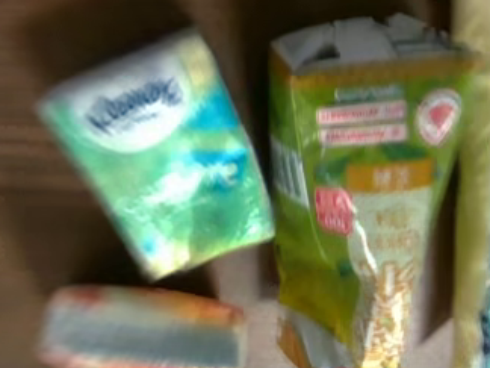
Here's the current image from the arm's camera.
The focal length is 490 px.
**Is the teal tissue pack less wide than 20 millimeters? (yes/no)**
No.

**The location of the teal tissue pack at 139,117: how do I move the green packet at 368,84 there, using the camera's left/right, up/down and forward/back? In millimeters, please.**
68 millimeters left, 5 millimeters down, 16 millimeters forward.

